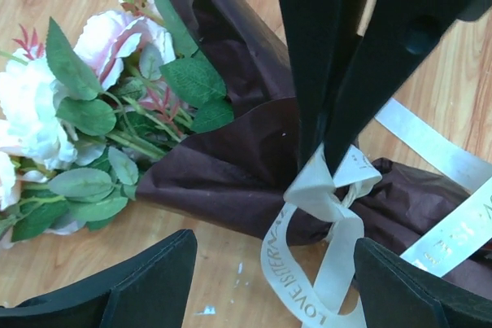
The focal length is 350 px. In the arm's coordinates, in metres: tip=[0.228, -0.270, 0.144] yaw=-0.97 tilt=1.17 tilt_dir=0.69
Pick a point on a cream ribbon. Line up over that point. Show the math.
Cream ribbon: pixel (326, 191)
Spot straight below the gripper: (301, 266)
Gap right in the picture ≈ 0.027 m
Gap up in the picture ≈ 0.012 m
Picture right, in the arm's axes = (cos(yaw), sin(yaw)) = (cos(-0.97), sin(-0.97)) = (0.565, -0.825)
Picture up, in the arm's axes = (-sin(yaw), cos(yaw)) = (0.825, 0.565)
Move = gap right * picture right + gap up * picture up = 0.027 * (0.565, -0.825) + 0.012 * (0.825, 0.565) = (0.025, -0.015) m
Target = tip + move = (0.228, -0.270) + (0.025, -0.015) = (0.253, -0.285) m
Distance to move = sqrt(0.025^2 + (-0.015)^2) = 0.029 m
Lined up already (within 0.02 m)? 0.029 >= 0.02, so no
